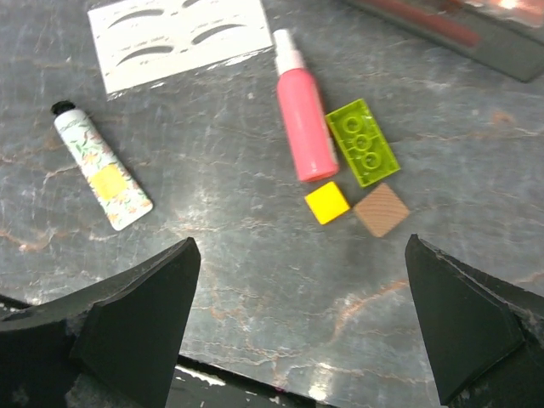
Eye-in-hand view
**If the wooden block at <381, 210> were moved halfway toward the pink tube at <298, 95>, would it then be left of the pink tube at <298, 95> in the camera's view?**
no

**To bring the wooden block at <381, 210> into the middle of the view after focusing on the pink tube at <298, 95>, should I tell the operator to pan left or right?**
right

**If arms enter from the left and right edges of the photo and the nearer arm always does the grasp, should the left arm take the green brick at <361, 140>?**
no

